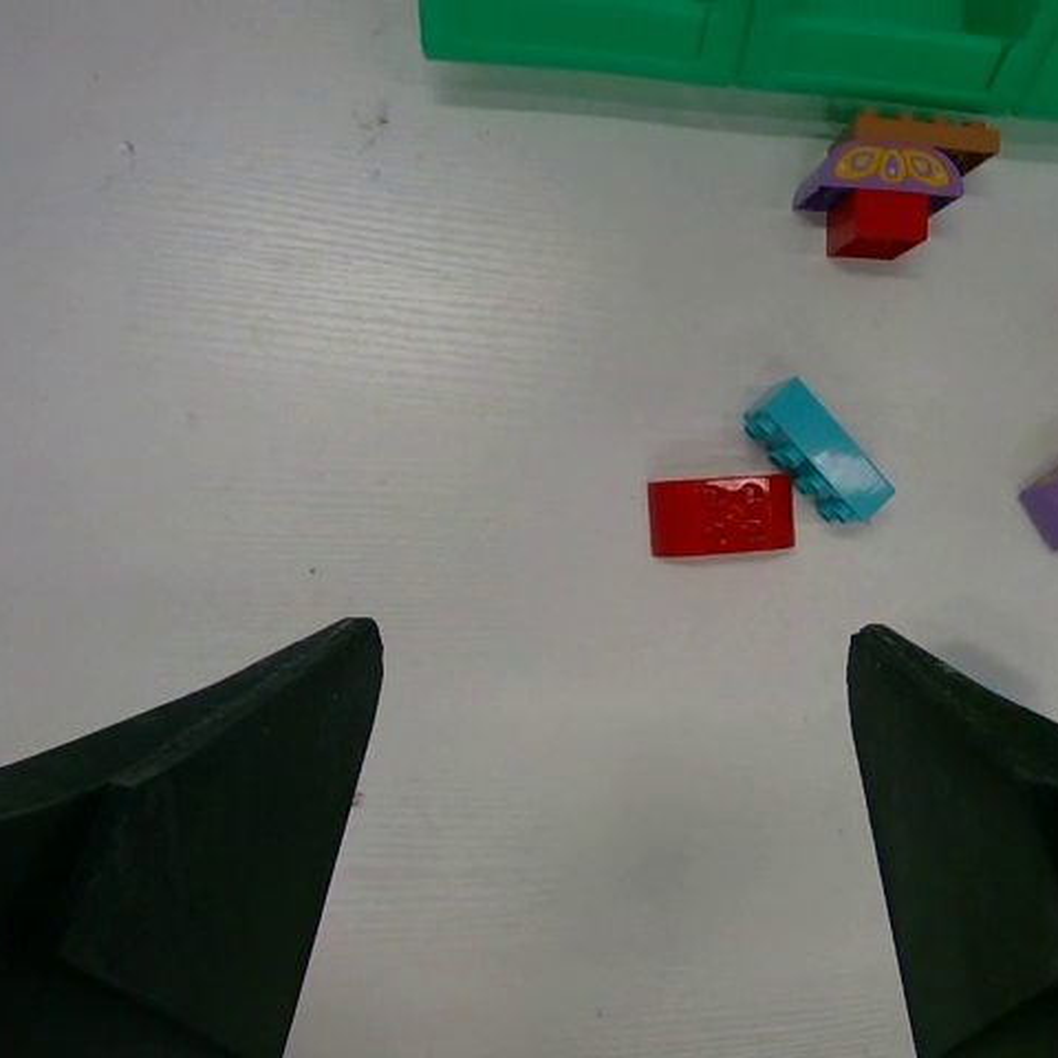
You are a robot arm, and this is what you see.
The z-distance from the camera to the cyan lego near 796,430 is thirty-four centimetres.
The red lego near 699,516 sits thirty-five centimetres from the camera.
The longest measurement of the red lego near 699,516 is around six centimetres.
Width-wise, the red lego near 699,516 comes in at three centimetres.
The real width of the cyan lego near 796,430 is roughly three centimetres.
The estimated length of the cyan lego near 796,430 is six centimetres.
Going straight from the cyan lego near 796,430 to the red lego near 699,516 covers five centimetres.
